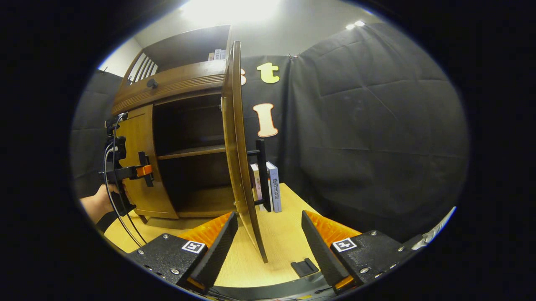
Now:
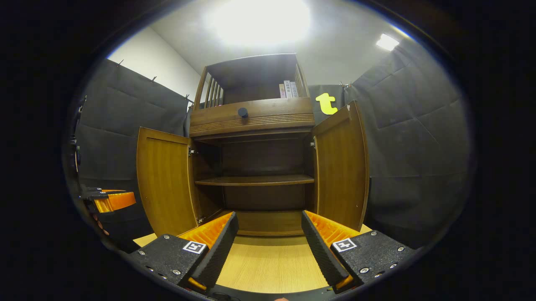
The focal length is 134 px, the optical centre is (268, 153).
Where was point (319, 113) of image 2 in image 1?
[258, 81]
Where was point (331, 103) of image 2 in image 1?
[274, 72]
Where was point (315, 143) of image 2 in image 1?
[221, 104]
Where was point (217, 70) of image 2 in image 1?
[152, 48]
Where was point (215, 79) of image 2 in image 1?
[149, 58]
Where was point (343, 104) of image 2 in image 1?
[286, 73]
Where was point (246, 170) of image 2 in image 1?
[171, 145]
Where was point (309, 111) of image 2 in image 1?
[222, 72]
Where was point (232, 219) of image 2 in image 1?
on the gripper
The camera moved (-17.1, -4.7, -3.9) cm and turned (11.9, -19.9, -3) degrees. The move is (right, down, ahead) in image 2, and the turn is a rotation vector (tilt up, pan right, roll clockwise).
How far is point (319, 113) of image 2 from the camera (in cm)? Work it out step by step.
Same point in image 1: (258, 81)
Lens distortion: too large to triangulate
Depth by eye ≈ 121.4 cm
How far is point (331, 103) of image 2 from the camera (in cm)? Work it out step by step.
Same point in image 1: (274, 72)
Lens distortion: too large to triangulate
Depth by eye ≈ 120.2 cm
